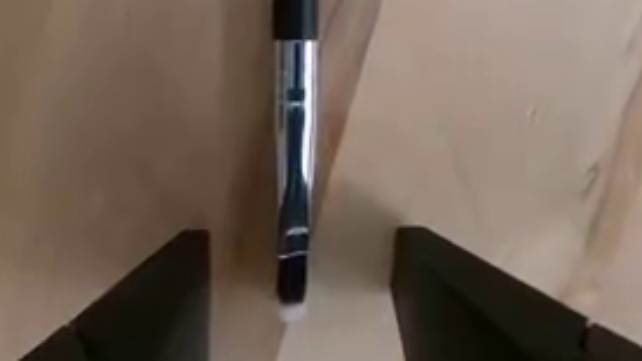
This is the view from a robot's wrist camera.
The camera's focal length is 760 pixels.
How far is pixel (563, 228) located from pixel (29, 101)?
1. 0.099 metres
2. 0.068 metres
2. 0.068 metres

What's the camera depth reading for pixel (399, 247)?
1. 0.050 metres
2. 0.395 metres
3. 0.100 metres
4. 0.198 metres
3. 0.100 metres

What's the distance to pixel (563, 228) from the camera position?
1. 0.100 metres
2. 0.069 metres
1. 0.100 metres

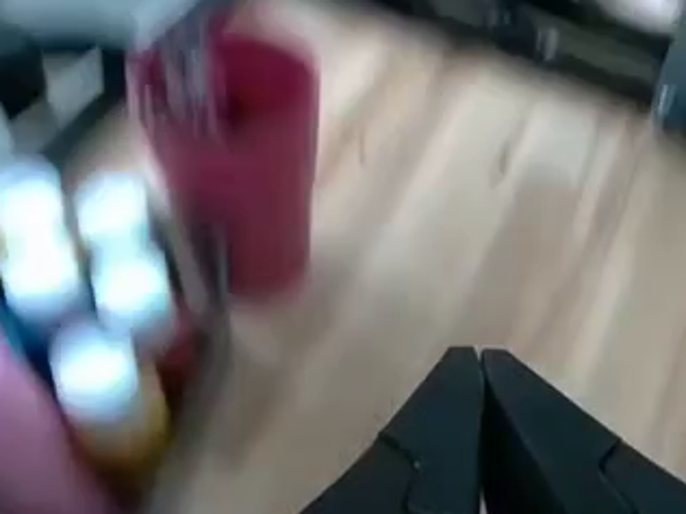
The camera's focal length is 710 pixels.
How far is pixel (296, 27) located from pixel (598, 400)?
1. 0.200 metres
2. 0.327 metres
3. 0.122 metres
2. 0.327 metres

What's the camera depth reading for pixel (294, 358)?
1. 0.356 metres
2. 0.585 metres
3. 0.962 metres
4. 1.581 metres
1. 0.356 metres

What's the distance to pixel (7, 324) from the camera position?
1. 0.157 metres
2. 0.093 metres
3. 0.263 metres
3. 0.263 metres

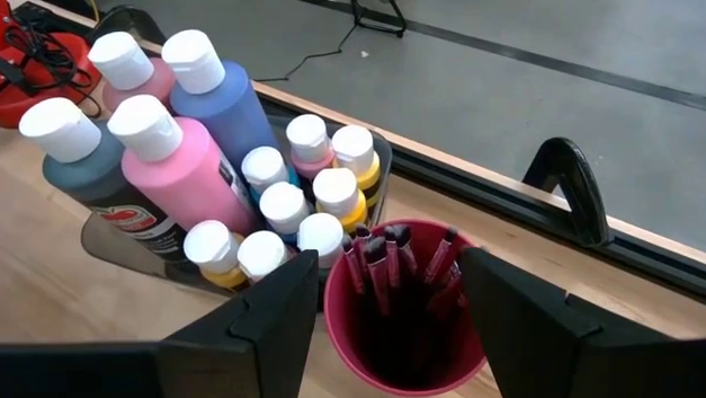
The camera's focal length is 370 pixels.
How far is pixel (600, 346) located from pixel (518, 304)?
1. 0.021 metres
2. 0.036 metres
1. 0.021 metres

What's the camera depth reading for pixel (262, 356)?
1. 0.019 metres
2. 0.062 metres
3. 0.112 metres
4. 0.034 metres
2. 0.062 metres

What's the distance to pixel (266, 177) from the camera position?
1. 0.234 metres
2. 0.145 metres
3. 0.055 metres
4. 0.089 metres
1. 0.234 metres

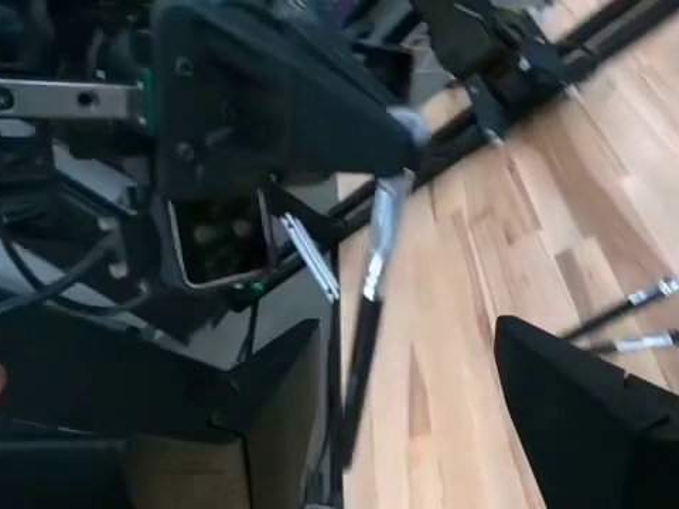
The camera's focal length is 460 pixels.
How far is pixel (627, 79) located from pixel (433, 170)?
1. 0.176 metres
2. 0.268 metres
2. 0.268 metres

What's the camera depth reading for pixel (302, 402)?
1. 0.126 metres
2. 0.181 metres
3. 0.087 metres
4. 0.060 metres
3. 0.087 metres

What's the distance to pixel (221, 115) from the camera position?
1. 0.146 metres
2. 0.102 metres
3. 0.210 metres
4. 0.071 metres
1. 0.146 metres

